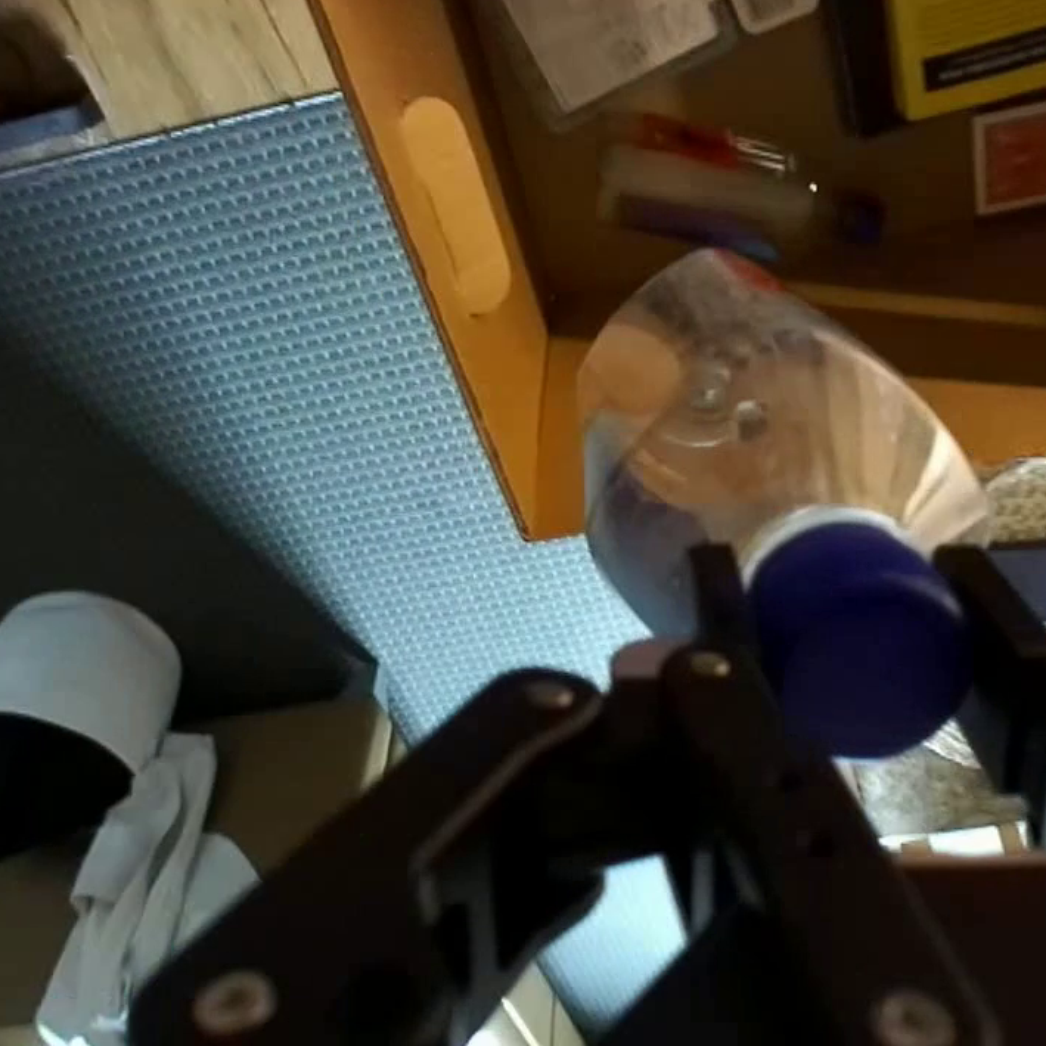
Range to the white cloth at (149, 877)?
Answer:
75.4 inches
